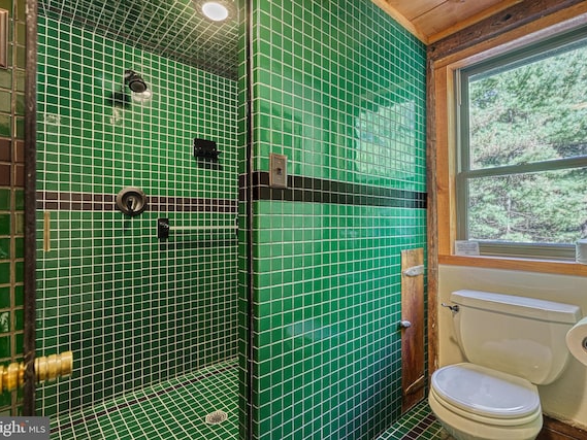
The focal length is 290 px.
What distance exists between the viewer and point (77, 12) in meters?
1.71

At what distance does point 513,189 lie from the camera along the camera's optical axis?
1.66 meters

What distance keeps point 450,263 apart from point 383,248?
22.7 inches

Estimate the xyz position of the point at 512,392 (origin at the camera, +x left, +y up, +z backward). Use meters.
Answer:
(-0.98, -0.77, -1.23)

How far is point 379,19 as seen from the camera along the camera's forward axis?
1594 millimetres

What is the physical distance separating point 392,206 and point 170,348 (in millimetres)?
1873

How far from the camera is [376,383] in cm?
155

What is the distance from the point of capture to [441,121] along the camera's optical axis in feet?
6.13

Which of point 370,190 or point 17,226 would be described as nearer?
point 17,226

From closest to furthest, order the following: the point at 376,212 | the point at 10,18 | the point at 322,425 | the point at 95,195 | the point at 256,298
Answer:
1. the point at 10,18
2. the point at 256,298
3. the point at 322,425
4. the point at 376,212
5. the point at 95,195

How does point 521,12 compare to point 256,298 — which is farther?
point 521,12

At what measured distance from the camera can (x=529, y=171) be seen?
1.58 metres

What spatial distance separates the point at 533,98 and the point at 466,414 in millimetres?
1720

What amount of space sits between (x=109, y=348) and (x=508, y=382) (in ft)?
7.50

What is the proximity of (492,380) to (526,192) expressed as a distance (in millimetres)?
1054

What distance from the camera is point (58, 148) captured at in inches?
69.2

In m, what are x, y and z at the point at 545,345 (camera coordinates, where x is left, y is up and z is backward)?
(-1.20, -0.60, -1.30)

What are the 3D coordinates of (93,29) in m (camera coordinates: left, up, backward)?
(1.23, 1.18, -1.85)

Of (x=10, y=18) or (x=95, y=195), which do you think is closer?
(x=10, y=18)

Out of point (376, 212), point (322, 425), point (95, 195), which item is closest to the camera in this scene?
point (322, 425)

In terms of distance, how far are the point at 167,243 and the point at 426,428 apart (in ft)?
6.69

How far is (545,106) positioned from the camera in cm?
156

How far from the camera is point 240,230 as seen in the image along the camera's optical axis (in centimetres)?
118
